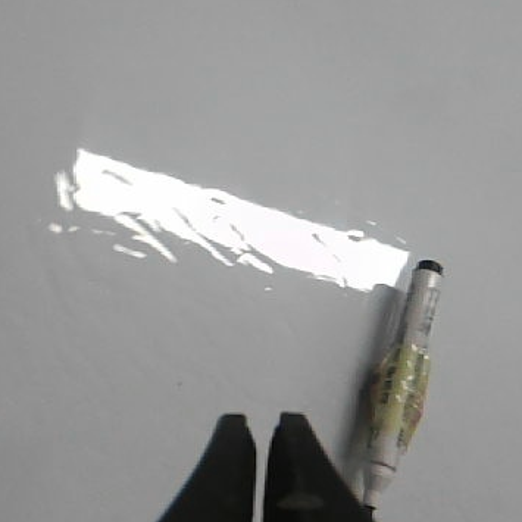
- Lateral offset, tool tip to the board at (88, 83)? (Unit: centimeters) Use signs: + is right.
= -7.9
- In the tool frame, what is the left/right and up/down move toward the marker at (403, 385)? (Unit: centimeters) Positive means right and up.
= [+6.6, -9.9]
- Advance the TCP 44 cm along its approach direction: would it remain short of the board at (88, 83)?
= no
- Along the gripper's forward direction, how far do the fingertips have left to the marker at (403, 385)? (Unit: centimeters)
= 19.4
